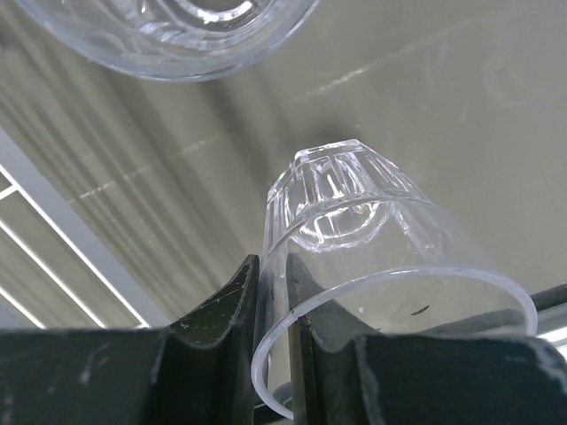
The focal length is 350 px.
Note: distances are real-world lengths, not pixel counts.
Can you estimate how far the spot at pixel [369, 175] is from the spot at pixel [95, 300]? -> 18.4 cm
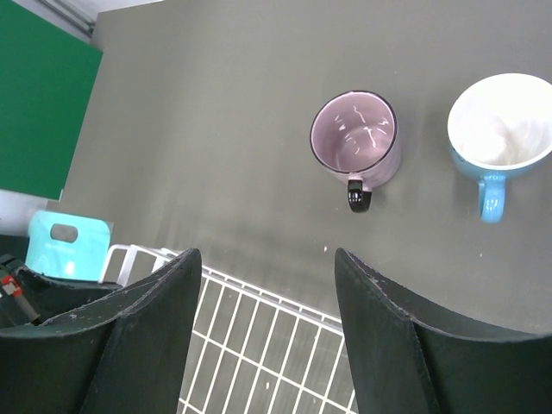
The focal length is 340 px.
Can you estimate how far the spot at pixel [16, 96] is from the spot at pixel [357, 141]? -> 58.5 cm
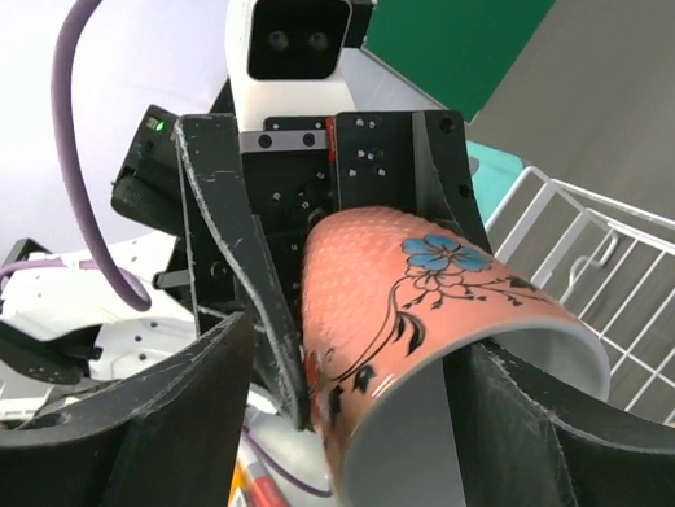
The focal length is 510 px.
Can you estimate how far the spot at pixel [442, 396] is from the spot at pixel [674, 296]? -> 35.3 cm
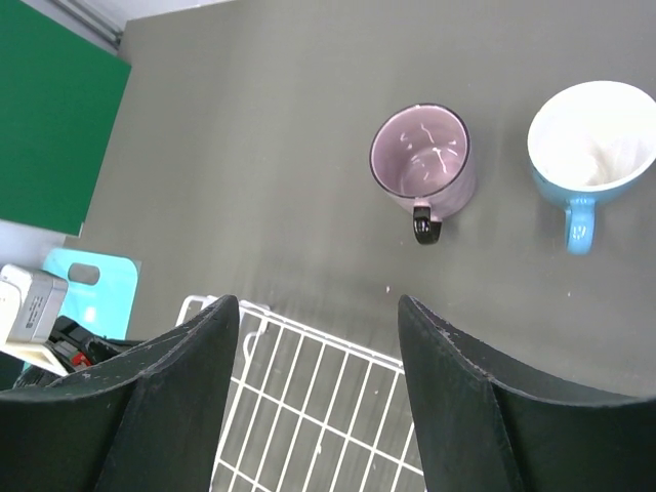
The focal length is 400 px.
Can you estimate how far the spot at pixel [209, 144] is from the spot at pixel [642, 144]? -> 50.6 cm
